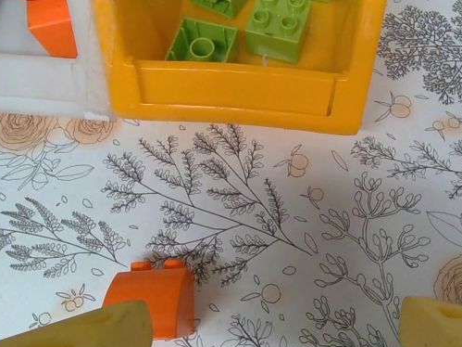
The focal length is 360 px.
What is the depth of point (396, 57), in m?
0.219
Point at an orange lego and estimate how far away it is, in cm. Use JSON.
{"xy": [167, 289], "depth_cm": 14.9}
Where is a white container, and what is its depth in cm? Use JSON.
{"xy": [16, 76], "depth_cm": 17.0}
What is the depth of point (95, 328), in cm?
7.5
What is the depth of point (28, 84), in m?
0.171
